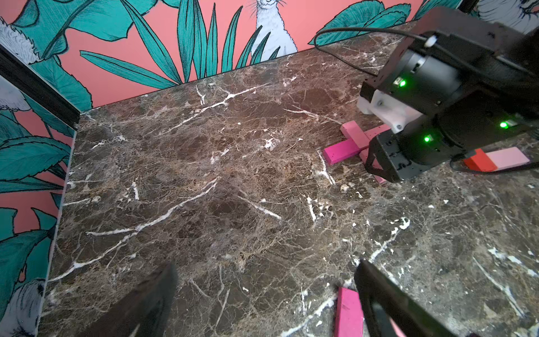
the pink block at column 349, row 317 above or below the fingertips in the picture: below
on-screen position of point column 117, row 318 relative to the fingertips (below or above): below
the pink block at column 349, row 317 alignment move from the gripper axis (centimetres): 10.6 to the right, 18.1 down
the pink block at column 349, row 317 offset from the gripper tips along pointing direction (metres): 0.067
